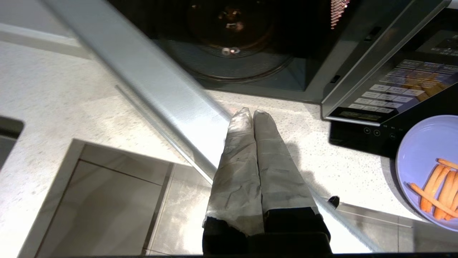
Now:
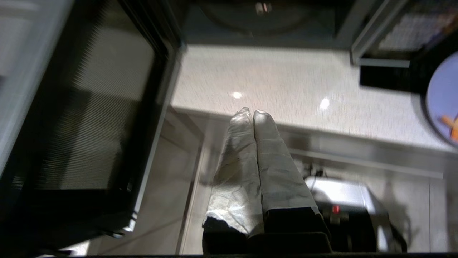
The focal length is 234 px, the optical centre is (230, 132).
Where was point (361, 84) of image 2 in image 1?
[331, 141]
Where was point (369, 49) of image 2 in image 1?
[340, 106]
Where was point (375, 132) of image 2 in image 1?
[343, 195]
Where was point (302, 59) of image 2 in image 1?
[270, 107]
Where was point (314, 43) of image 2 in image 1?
[283, 94]
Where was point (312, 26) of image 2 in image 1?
[281, 75]
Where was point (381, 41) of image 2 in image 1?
[351, 102]
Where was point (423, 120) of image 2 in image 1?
[392, 185]
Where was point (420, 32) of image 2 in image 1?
[390, 99]
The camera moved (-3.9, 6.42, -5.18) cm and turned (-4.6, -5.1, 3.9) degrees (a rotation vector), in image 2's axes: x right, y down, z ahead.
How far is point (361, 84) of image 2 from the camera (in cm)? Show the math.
Match in image 1: (331, 141)
Lens distortion: small
With the camera's turn undone = (331, 141) rotated by (4.6, 5.1, -3.9) degrees = (357, 114)
Shift in y = 114 - 84 = 30 px
Pixels from centre = 114 - 132 = -18 px
Depth = (focal length × move down - pixels from centre × move ahead) / shift = (234 × 6.42 - (-18) × (-5.18)) / 30 = (1502.28 - 93.24) / 30 = 1409.04 / 30 = 47.0 cm
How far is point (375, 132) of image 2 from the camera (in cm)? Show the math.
Match in image 1: (343, 195)
Lens distortion: small
With the camera's turn undone = (343, 195) rotated by (4.6, 5.1, -3.9) degrees = (371, 169)
Shift in y = 169 - 132 = 37 px
Pixels from centre = 169 - 132 = 37 px
Depth = (focal length × move down - pixels from centre × move ahead) / shift = (234 × 6.42 - 37 × (-5.18)) / 37 = (1502.28 - (-191.66)) / 37 = 1693.94 / 37 = 45.8 cm
